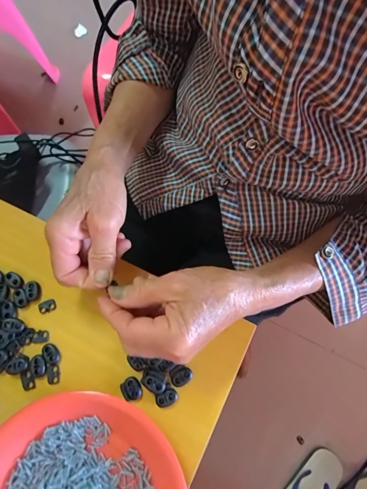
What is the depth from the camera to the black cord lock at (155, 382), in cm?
30.0
